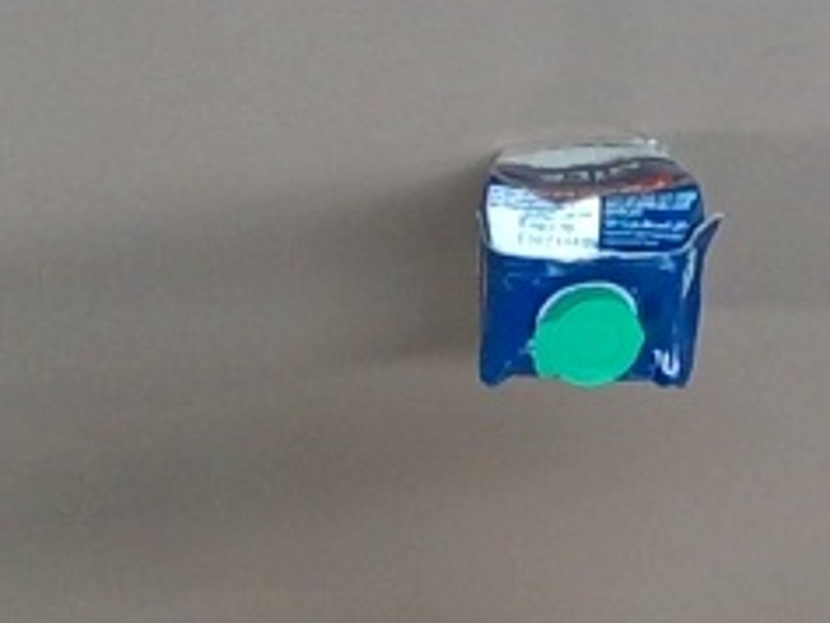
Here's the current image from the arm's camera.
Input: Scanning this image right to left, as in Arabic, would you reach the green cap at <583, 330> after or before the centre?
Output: before
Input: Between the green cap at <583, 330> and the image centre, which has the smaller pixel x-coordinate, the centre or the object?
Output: the centre
